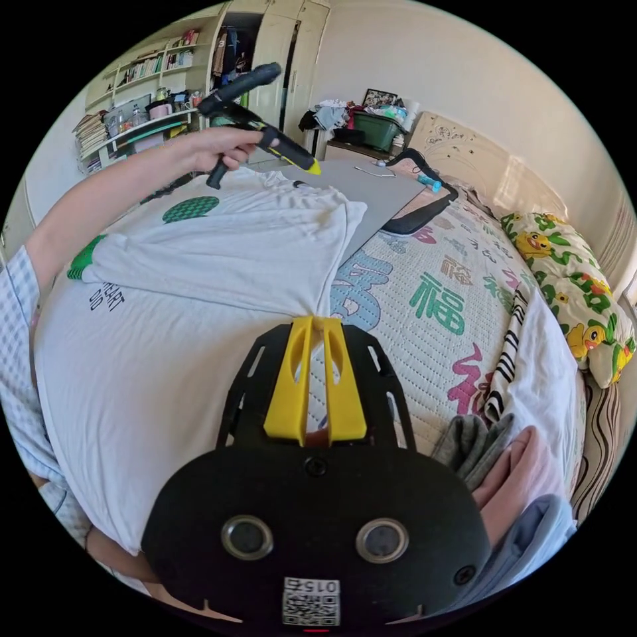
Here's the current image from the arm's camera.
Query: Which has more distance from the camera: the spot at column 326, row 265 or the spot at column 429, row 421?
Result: the spot at column 326, row 265
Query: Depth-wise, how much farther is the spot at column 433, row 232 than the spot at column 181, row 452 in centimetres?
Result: 28.5 centimetres
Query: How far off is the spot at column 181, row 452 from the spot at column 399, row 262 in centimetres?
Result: 36.7 centimetres
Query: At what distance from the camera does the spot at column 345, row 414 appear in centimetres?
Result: 6.4 centimetres
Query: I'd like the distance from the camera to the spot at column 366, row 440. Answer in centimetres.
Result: 5.6 centimetres
